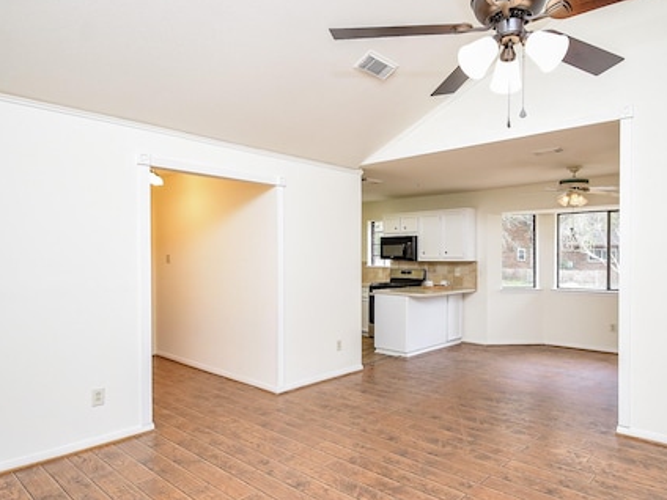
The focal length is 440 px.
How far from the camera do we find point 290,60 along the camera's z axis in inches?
127

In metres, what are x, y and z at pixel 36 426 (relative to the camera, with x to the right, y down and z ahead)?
(-1.92, 1.17, 3.15)

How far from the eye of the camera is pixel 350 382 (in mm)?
4733

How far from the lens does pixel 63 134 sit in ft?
10.8

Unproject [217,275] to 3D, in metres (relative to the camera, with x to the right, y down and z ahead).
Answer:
(-1.27, 0.30, 5.24)

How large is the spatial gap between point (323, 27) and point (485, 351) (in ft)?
15.8

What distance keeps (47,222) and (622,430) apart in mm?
4315

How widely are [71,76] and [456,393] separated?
396 centimetres

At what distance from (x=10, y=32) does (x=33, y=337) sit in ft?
5.99

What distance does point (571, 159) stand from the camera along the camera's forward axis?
443cm

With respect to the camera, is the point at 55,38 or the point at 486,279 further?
the point at 486,279

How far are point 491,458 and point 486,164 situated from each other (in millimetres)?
3068

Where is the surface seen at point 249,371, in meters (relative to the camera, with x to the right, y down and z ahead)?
(-0.86, 1.30, 4.80)

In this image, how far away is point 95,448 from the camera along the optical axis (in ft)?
10.9

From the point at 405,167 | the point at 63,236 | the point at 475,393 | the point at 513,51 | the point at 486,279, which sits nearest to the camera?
the point at 513,51

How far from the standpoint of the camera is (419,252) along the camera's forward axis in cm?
712

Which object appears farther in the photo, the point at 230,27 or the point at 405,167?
the point at 405,167

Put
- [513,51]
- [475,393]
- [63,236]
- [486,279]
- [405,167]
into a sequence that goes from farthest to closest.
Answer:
[486,279] > [405,167] > [475,393] > [63,236] > [513,51]

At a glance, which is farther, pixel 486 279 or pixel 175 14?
pixel 486 279

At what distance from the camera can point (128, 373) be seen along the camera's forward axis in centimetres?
355

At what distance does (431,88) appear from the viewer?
381 centimetres

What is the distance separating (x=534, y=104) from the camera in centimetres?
347

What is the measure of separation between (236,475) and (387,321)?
353 centimetres
